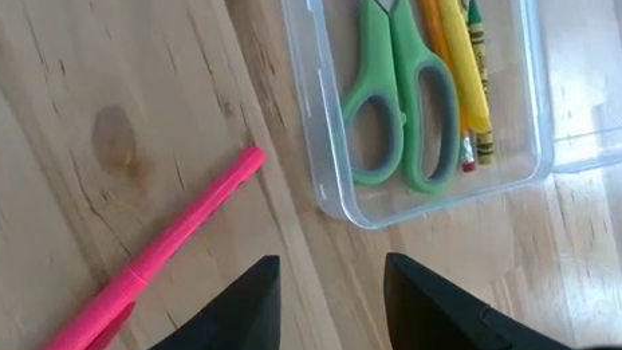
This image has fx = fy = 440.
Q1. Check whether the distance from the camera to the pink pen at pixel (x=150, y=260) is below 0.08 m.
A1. No

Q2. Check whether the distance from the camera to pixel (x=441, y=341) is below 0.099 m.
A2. Yes

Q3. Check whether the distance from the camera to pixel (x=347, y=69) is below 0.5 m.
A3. Yes

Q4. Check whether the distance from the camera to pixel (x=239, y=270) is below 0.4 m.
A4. Yes

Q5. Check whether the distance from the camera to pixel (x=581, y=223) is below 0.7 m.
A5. Yes

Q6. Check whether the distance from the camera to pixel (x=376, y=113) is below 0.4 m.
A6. Yes

